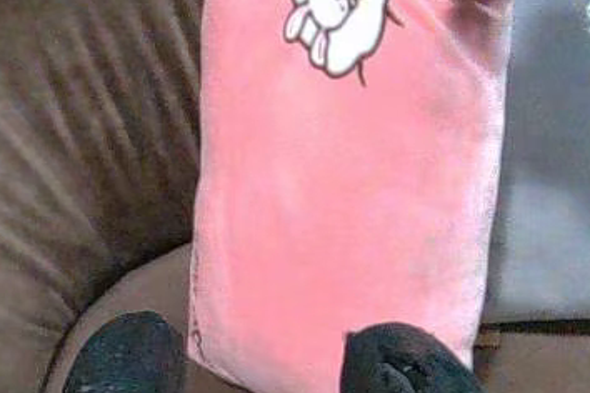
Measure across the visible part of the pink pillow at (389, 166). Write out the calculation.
Real span ≈ 23.8 cm
Edge pixels: (202, 158), (497, 172)
Span in pixels = √((497 - 202)² + (172 - 158)²) = 295 px
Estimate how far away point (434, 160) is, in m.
0.462
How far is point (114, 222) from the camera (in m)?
0.797
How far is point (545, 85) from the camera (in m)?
0.512
